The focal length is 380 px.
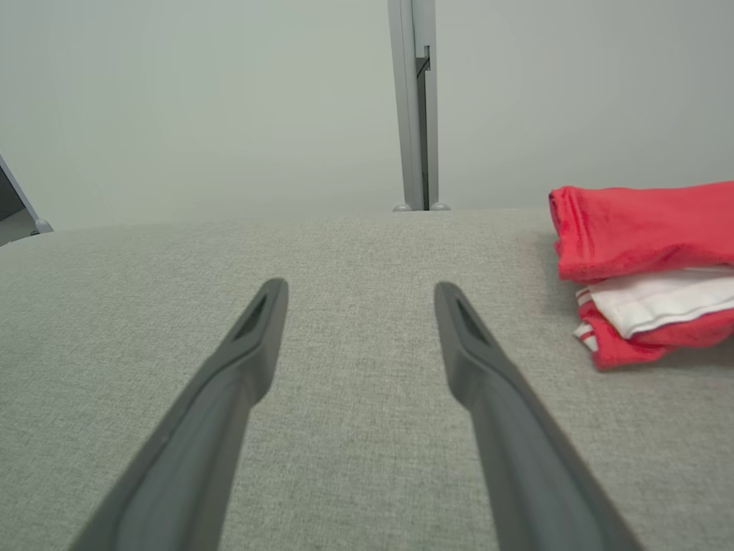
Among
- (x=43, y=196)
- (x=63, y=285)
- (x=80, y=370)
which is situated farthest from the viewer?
(x=43, y=196)

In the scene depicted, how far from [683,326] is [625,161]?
0.53 metres

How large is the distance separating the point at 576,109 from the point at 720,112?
0.20m

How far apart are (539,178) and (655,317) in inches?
20.13

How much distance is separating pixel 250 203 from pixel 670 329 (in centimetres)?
74.9

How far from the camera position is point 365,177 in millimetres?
704

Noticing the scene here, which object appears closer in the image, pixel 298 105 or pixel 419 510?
pixel 419 510

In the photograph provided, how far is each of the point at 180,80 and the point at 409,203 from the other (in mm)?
482

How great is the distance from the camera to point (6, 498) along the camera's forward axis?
0.603 ft

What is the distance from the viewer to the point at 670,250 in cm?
18.9

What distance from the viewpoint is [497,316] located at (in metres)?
0.24

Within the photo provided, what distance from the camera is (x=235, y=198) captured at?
794mm

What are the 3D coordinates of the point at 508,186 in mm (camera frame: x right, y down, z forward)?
(249, -157, 656)

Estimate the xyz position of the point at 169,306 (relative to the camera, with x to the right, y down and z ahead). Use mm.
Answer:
(-159, 25, 300)

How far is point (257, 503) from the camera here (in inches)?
6.55

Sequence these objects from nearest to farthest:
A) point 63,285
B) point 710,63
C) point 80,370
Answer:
point 80,370
point 63,285
point 710,63

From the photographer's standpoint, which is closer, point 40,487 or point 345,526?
point 345,526

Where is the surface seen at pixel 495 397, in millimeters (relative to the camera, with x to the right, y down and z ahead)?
(25, 24, 74)

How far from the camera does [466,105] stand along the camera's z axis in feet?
1.97

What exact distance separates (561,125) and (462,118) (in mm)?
155

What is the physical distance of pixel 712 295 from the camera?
0.588ft

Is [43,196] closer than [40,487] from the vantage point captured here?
No

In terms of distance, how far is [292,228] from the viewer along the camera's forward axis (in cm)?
41.5
